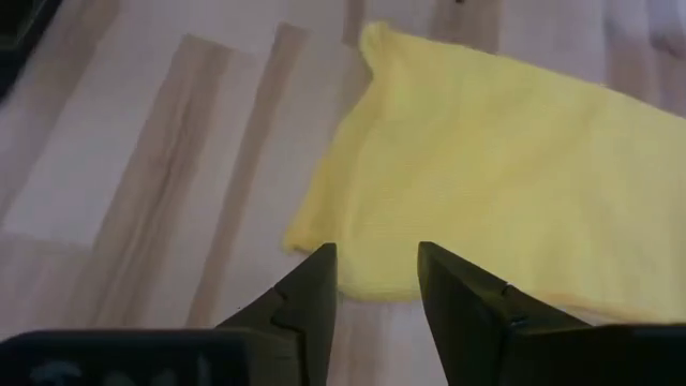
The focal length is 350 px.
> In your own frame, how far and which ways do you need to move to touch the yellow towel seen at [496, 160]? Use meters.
Right: 0.075 metres, up: 0.006 metres, forward: 0.089 metres
